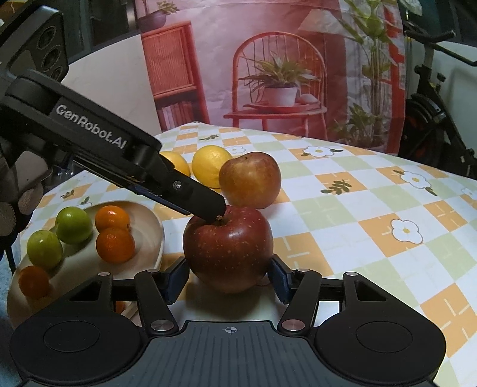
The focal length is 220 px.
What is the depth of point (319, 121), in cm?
89.1
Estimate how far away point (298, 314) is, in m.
0.062
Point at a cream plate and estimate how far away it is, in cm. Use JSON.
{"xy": [82, 262], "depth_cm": 19.8}
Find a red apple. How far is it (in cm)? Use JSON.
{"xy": [229, 253], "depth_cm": 11.4}
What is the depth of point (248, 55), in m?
0.725
